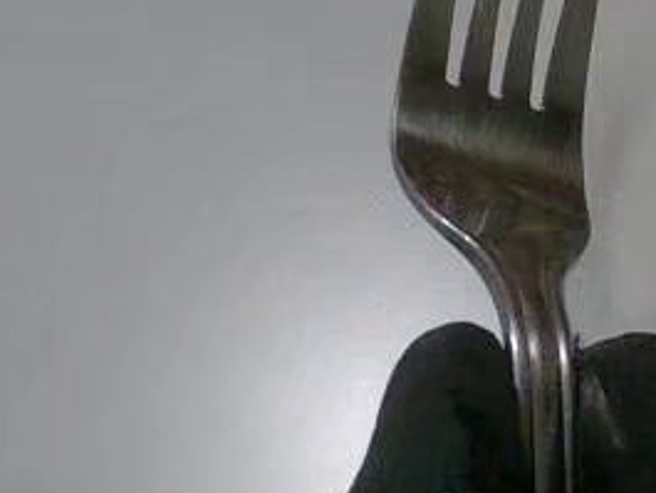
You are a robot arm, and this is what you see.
(1) Of the surface at 580,75 and the surface at 590,439, which sits deeper in the scene? Answer in JSON.
Solution: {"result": "surface at 580,75"}
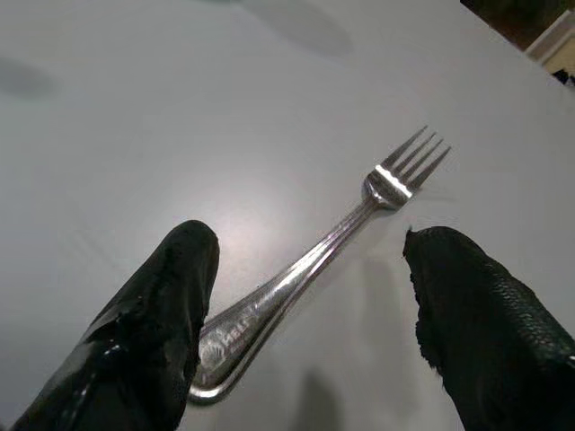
(2) Of the surface at 252,298 and the surface at 148,63, which sits deeper in the scene? Answer in JSON.
Solution: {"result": "surface at 148,63"}
